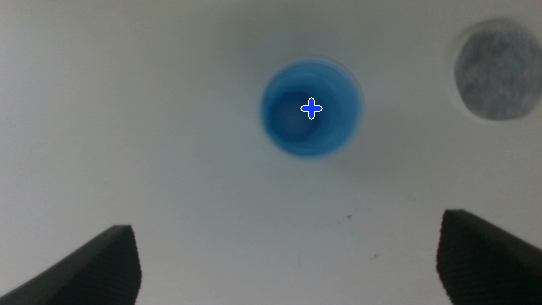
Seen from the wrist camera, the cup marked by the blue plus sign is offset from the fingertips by 3.1 cm right.
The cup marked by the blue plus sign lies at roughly 32.8 cm from the camera.
